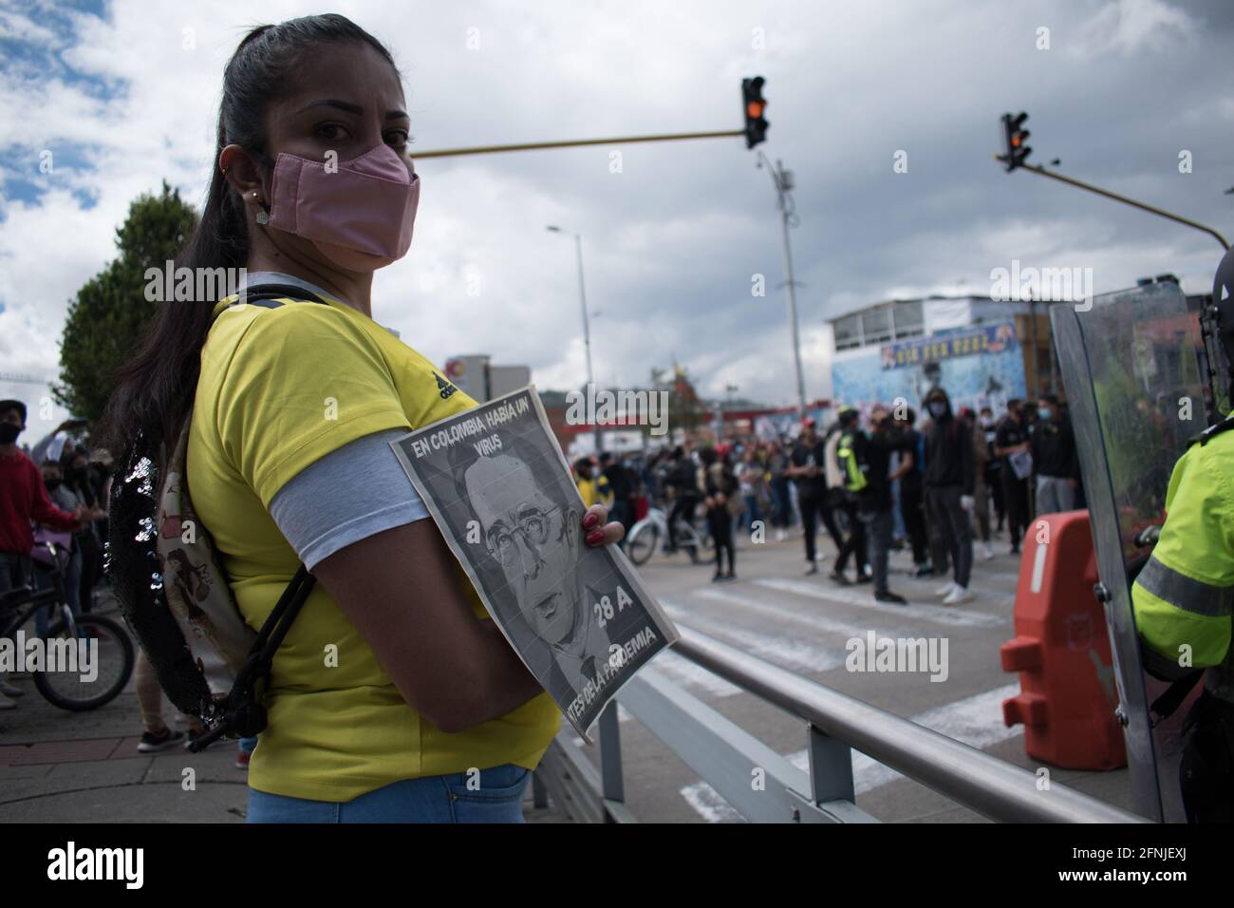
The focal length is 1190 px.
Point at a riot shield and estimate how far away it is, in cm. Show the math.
Position in the image: (1131, 483)
Opposite edges: (1124, 291), (1150, 817)
Size in the image = √((1150 - 1124)² + (817 - 291)²) = 527 px
True size ≈ 87.8 cm
Depth = focal length × true size / size in the image = 1190 × 87.8 / 527 = 198.3 cm
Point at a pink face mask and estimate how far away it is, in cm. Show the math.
Position in the image: (348, 206)
Opposite edges: (271, 192), (415, 218)
Size in the image = √((415 - 271)² + (218 - 192)²) = 146 px
True size ≈ 15.1 cm
Depth = focal length × true size / size in the image = 1190 × 15.1 / 146 = 123.1 cm
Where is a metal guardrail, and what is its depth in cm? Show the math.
Position in the image: (828, 752)
Opposite edges: (556, 743), (1139, 817)
Size in the image = √((1139 - 556)² + (817 - 743)²) = 588 px
True size ≈ 83.4 cm
Depth = focal length × true size / size in the image = 1190 × 83.4 / 588 = 168.8 cm
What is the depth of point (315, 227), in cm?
120.2
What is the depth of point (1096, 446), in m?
1.874
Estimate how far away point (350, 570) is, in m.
1.044
